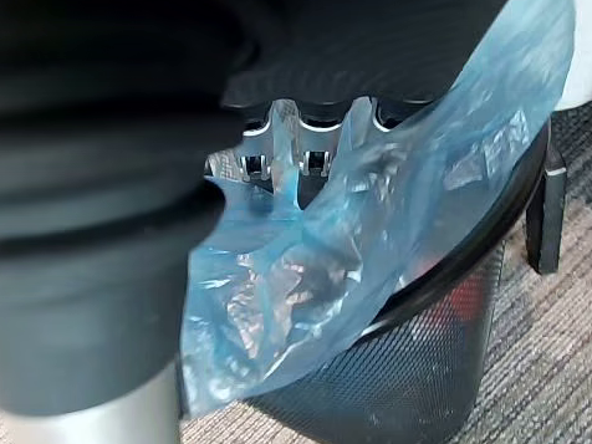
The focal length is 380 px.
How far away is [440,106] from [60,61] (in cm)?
13.8

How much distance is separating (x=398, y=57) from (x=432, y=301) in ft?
0.404

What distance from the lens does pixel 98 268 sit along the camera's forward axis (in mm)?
52

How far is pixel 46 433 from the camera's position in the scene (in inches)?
2.37

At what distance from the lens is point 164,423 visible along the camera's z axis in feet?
0.235

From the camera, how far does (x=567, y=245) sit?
34.3 cm

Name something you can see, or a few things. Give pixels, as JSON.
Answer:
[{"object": "small black mesh bin", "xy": [403, 404]}]

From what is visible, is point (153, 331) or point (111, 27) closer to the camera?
point (111, 27)

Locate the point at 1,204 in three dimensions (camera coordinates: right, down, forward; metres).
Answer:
(-0.035, -0.002, 0.044)

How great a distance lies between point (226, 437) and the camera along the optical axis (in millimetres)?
351

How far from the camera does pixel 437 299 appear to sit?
167mm

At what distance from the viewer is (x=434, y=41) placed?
0.067m

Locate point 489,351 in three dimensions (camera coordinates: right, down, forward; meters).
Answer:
(0.163, 0.109, 0.318)

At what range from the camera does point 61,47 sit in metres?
0.040

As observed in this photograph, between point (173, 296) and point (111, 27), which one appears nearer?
point (111, 27)

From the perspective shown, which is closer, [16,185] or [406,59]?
[16,185]

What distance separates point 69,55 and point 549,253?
384mm
